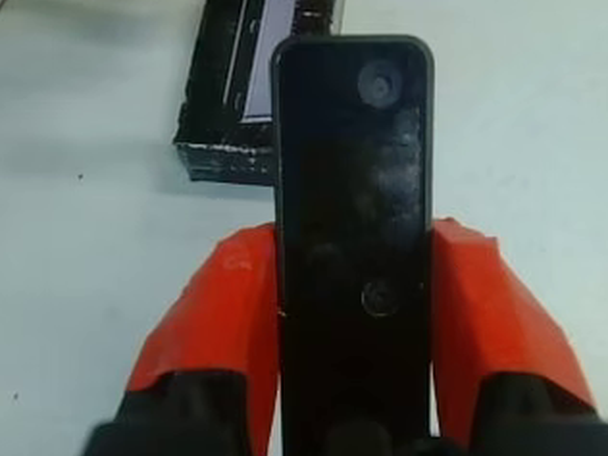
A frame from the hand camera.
- Along the viewing direction, how far away is the spot at (162, 279)? Answer in a sentence.
- The camera is 22.5 cm from the spot at (162, 279).
- i need the depth for the spot at (228, 303)
Tell me briefly.
- Somewhere near 9.1 cm.
- In terms of distance to the camera, which is greater: the spot at (104, 172) or the spot at (289, 141)? Answer in a sentence.
- The spot at (104, 172) sits farther back.
- Of the spot at (376, 328) and the spot at (235, 12), which one is farther from the camera? Answer in a sentence.
- It's the spot at (235, 12).
- how far the spot at (228, 303) from the spot at (162, 279)
Answer in a sentence.
- My estimate is 14.1 cm.
- depth of the spot at (405, 58)
Answer in a sentence.
- Its depth is about 11.0 cm.
